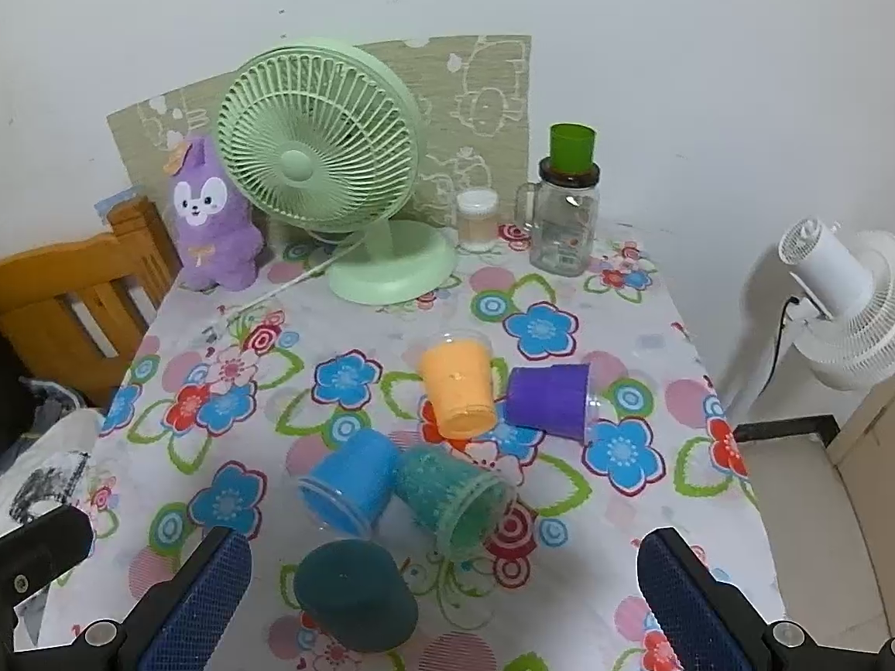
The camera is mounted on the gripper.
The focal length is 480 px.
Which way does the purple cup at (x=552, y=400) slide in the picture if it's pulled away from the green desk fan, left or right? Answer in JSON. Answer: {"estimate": "right"}
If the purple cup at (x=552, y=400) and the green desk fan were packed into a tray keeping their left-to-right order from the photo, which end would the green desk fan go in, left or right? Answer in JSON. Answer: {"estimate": "left"}
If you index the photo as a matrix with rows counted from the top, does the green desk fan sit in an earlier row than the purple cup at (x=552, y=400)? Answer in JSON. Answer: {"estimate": "yes"}
